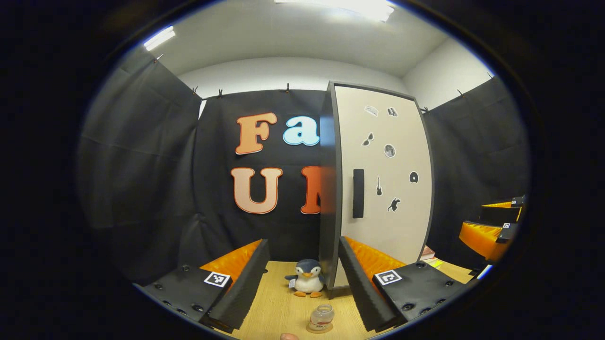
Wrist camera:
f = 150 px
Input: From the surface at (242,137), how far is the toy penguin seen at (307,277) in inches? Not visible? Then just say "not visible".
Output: 36.8
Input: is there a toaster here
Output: No.
